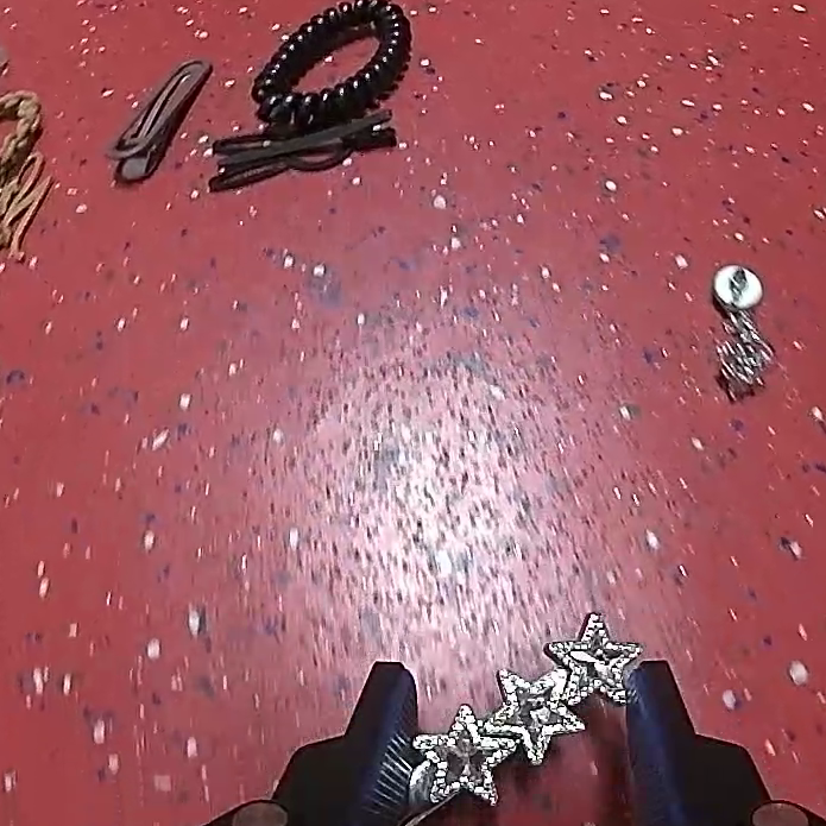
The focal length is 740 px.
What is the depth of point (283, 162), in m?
0.189
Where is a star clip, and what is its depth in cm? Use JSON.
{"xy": [596, 666], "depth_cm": 15.3}
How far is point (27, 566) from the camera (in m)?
0.149
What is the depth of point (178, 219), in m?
0.183
